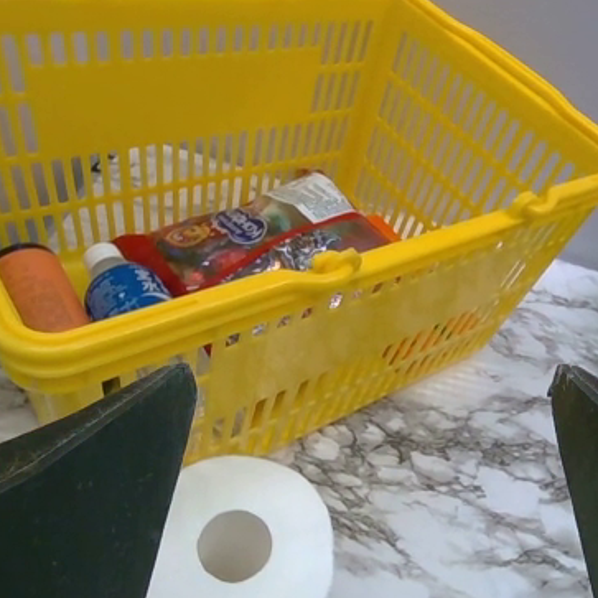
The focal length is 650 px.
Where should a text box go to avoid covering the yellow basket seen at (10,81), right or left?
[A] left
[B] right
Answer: B
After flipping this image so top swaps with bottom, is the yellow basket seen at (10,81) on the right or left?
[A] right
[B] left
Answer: B
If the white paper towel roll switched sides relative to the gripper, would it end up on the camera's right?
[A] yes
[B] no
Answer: A
